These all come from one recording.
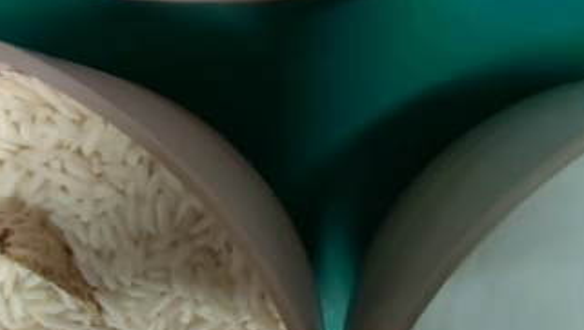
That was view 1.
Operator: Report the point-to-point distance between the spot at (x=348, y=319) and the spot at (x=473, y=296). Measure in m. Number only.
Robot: 0.026
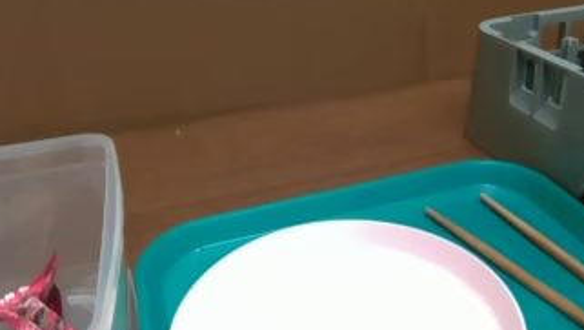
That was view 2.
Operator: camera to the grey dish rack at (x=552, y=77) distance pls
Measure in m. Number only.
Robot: 0.424
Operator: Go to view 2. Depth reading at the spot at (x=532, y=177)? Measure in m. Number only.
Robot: 0.434
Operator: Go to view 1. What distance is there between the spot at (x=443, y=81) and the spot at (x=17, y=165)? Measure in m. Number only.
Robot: 0.081
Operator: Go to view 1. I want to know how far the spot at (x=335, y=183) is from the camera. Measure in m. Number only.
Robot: 0.124
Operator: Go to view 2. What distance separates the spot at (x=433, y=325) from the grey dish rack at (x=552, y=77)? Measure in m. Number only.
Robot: 0.217
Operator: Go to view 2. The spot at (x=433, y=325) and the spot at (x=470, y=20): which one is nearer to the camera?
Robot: spot at (x=433, y=325)
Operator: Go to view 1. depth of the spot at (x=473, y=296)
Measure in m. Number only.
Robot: 0.114
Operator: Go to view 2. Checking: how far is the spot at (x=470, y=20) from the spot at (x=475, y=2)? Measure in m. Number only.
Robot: 0.020
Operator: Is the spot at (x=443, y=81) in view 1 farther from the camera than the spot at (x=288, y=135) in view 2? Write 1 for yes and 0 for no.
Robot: 0
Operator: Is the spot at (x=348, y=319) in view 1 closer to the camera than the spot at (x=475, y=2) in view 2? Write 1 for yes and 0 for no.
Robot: 1
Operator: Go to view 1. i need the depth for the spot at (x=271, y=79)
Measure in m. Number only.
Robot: 0.119
